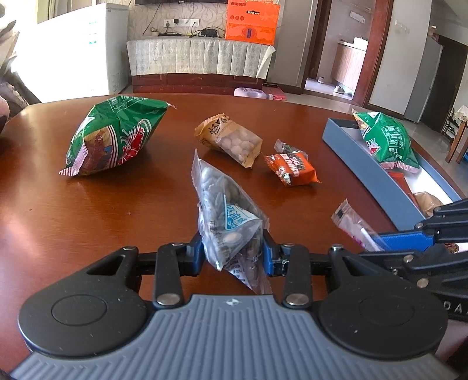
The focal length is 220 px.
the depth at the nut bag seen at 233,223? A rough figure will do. 11 cm
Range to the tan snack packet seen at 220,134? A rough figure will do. 25 cm
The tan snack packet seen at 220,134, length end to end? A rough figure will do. 8 cm
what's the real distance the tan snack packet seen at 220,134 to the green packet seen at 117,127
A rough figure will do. 12 cm
